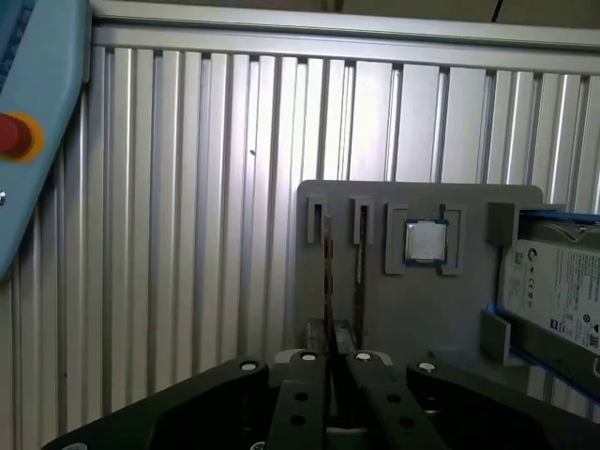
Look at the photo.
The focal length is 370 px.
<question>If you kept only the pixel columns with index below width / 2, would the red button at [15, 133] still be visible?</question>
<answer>Yes</answer>
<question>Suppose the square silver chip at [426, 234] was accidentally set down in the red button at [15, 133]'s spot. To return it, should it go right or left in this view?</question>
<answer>Right</answer>
